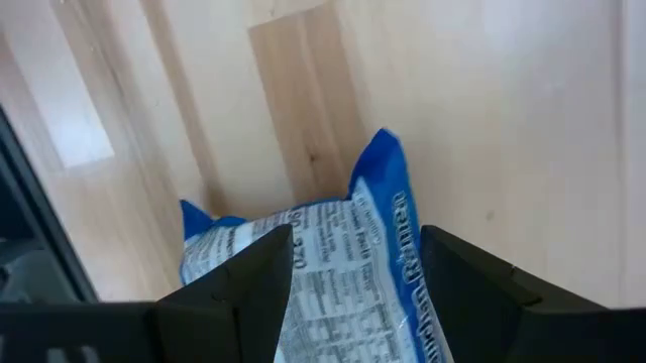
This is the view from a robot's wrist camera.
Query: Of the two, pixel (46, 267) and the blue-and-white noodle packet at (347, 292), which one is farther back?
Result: Looks like pixel (46, 267).
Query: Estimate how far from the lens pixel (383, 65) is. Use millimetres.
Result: 123 mm.
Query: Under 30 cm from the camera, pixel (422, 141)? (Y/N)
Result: Y
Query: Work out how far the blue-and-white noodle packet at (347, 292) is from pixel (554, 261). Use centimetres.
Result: Just about 8.6 cm.
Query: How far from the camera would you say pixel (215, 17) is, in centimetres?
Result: Estimated at 13.0 cm.
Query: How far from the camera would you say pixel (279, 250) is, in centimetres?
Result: 8.4 cm from the camera.
